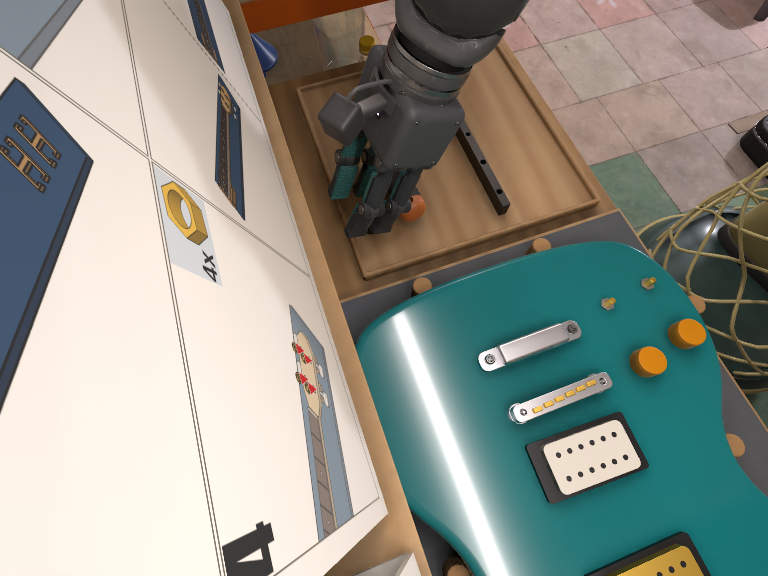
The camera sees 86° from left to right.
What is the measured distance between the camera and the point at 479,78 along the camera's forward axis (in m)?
0.570

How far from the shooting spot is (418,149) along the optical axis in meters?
0.324

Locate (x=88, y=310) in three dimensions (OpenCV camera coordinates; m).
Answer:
(-0.065, 0.005, 0.090)

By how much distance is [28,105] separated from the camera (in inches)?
3.87

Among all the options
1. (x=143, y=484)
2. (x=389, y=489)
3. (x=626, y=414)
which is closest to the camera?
(x=143, y=484)

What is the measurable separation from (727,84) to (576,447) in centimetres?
215.1

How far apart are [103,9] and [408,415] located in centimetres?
31.7

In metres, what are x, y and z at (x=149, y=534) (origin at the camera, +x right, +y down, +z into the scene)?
(-0.047, 0.049, 0.082)

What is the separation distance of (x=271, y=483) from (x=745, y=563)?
388mm

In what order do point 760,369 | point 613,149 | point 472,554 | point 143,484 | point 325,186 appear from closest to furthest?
point 143,484
point 472,554
point 325,186
point 760,369
point 613,149

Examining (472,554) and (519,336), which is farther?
(519,336)

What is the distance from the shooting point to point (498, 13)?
23.8cm

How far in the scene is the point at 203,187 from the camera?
170 mm

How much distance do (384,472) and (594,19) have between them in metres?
2.340

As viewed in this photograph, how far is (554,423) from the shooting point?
1.143 ft

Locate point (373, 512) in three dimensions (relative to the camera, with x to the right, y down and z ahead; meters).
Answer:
(-0.005, 0.109, 0.198)

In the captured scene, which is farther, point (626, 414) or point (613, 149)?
point (613, 149)

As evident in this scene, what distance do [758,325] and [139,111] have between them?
1.469m

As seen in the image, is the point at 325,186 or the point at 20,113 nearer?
the point at 20,113

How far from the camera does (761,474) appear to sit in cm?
37.3

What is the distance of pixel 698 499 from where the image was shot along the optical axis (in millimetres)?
326

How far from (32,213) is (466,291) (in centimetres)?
34.4

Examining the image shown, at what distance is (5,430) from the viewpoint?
6.5 centimetres
